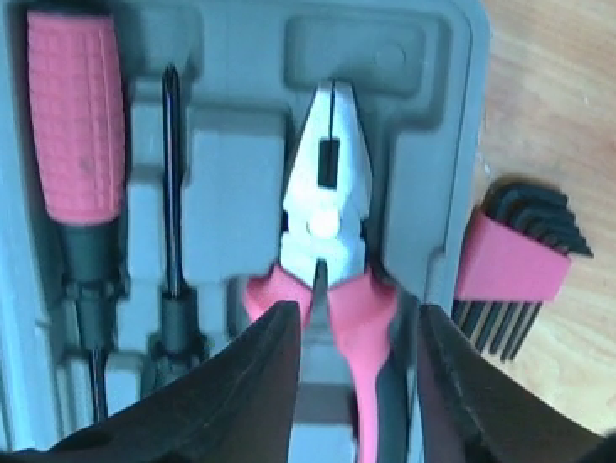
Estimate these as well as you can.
**How far forward of the tool tip is the moulded plastic tool case @ (x=253, y=32), along the tool axis (centimetres)?**
7.1 cm

**Which side would I find the moulded plastic tool case @ (x=253, y=32) on relative to my fingers, left or right?**
left

